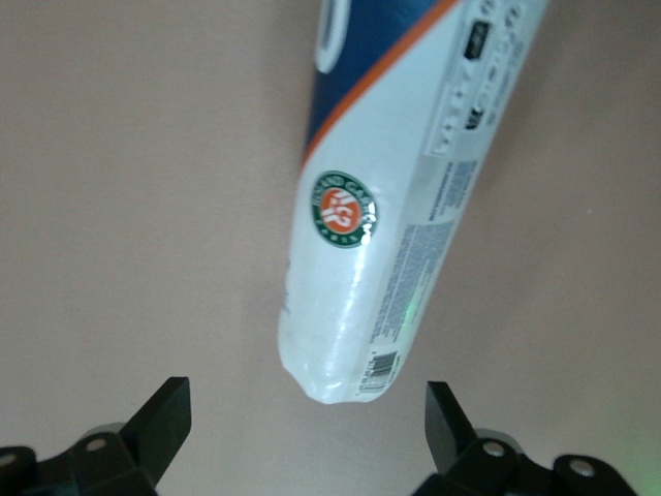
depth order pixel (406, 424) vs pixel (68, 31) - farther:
Pixel (406, 424).
